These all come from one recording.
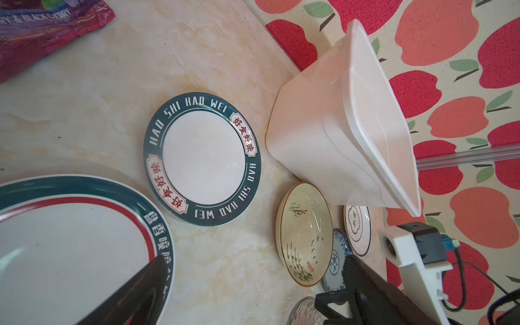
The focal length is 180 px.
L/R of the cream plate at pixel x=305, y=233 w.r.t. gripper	Right.
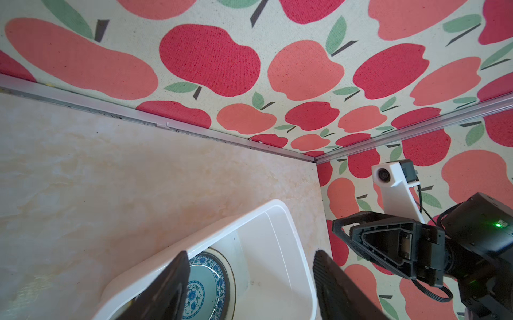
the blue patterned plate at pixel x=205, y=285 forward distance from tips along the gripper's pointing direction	5.6 inches.
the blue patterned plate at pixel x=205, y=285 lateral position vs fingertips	Left by 3.6 inches.
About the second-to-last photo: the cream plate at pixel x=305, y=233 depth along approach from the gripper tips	8.4 inches.
